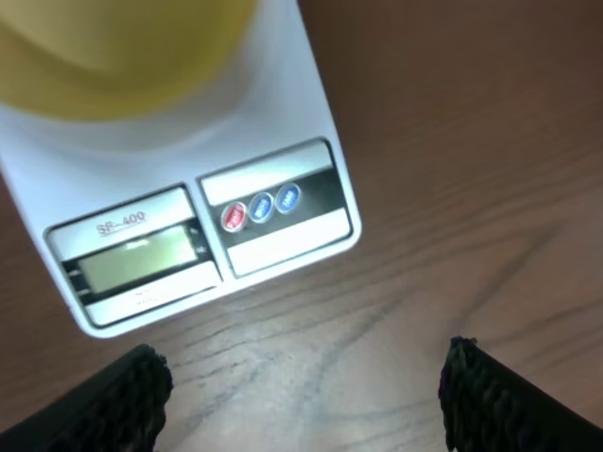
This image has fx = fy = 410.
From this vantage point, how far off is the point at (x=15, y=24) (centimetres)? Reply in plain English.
It's 15.1cm away.
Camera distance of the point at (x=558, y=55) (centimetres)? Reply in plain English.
24.7cm or so.
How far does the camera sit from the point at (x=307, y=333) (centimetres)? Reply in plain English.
I'd estimate 23.6cm.
